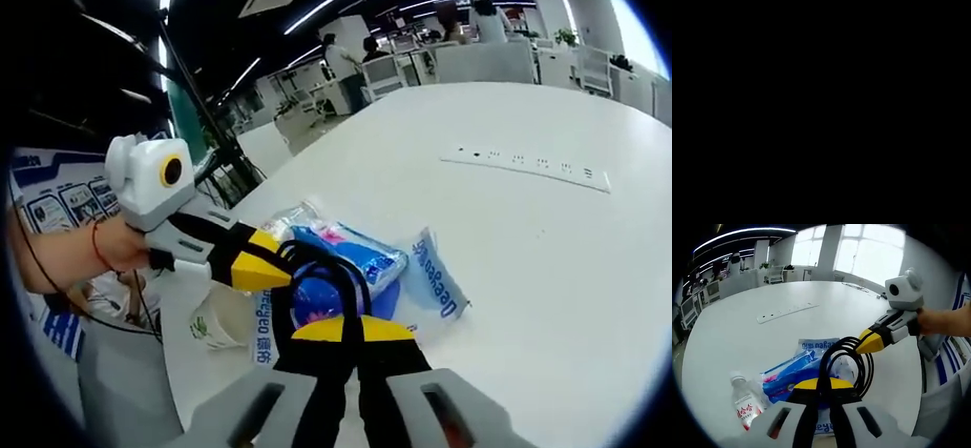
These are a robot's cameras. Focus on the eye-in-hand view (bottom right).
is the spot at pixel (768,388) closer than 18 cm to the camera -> yes
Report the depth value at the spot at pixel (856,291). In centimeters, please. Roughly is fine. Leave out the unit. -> 102
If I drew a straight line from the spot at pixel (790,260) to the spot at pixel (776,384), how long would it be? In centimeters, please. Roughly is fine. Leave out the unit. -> 489
